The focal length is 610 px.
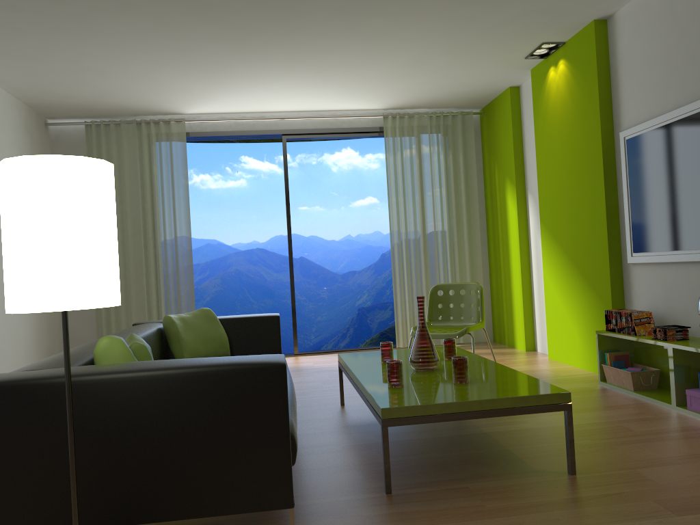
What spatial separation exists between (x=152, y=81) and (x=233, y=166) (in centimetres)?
742

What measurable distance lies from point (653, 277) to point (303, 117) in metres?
3.90

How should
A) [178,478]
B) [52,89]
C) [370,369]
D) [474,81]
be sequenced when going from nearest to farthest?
[178,478] → [370,369] → [52,89] → [474,81]

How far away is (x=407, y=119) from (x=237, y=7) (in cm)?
308

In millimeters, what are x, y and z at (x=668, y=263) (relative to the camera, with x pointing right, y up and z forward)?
(2055, -7, 3906)

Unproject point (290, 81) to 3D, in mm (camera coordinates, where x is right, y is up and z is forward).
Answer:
(-540, 1632, 5470)

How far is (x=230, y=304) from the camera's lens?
12512mm

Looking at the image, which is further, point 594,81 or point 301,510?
point 594,81

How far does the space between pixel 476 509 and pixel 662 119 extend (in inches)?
113

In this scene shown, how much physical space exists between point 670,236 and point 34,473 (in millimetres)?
3670

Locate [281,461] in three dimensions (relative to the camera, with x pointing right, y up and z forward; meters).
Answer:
(-0.22, -0.65, 1.96)

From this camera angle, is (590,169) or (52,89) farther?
(52,89)

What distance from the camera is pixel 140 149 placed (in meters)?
6.35

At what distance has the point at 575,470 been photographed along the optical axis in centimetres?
253

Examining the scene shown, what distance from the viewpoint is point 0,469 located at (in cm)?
185

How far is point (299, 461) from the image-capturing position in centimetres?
292

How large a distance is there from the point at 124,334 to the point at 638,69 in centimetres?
370

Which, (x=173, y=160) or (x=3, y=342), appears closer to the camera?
(x=3, y=342)

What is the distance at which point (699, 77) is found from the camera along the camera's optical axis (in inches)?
139

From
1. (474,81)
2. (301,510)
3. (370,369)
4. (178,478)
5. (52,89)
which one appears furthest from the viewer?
(474,81)

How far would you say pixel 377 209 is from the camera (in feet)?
42.1

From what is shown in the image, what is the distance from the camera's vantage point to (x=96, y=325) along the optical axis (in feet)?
20.5

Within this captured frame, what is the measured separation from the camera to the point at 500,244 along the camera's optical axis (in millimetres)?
6516
